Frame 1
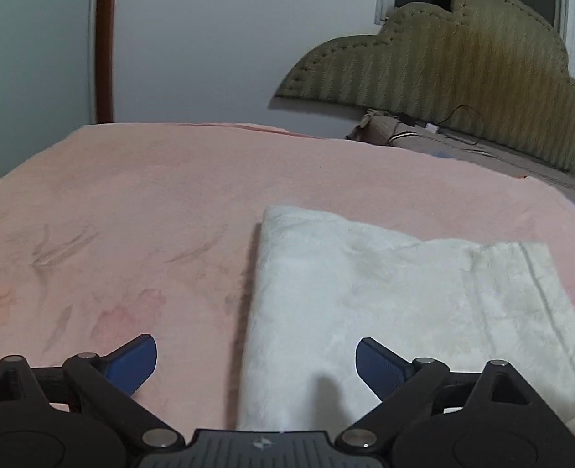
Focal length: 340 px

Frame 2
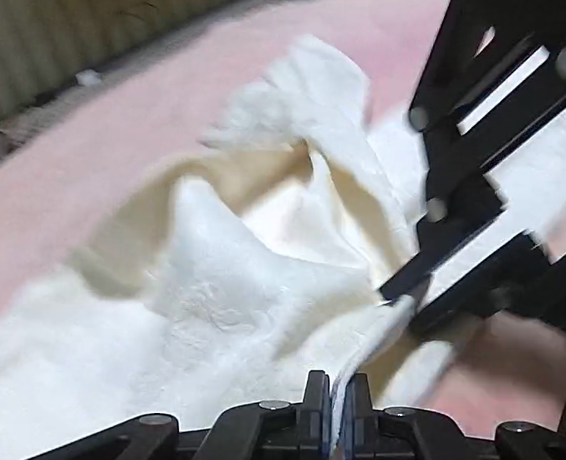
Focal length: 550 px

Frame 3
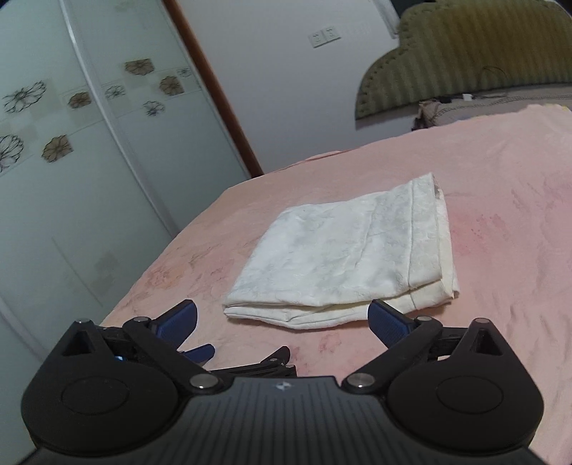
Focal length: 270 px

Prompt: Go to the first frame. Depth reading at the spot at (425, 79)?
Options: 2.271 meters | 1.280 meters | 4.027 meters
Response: 1.280 meters

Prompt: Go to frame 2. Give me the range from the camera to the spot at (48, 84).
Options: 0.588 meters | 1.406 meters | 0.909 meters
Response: 1.406 meters

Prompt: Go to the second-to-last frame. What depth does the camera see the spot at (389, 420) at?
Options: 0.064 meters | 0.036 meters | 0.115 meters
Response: 0.115 meters

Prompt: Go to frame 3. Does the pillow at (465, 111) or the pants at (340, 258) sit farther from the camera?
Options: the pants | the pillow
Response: the pillow

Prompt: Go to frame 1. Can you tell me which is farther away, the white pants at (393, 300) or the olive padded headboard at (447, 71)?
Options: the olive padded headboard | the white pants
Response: the olive padded headboard

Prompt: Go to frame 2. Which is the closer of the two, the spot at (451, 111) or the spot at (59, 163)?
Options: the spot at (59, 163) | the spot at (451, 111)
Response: the spot at (451, 111)

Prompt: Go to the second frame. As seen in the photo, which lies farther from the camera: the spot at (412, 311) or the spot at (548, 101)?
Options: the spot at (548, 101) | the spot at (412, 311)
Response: the spot at (412, 311)

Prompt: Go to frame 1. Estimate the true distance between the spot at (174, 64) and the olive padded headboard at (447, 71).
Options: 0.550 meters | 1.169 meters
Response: 1.169 meters

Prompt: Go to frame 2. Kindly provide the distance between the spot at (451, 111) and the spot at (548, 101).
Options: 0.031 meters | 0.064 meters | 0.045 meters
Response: 0.031 meters

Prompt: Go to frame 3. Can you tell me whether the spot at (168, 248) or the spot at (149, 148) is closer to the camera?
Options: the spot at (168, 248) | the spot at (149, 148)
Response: the spot at (168, 248)

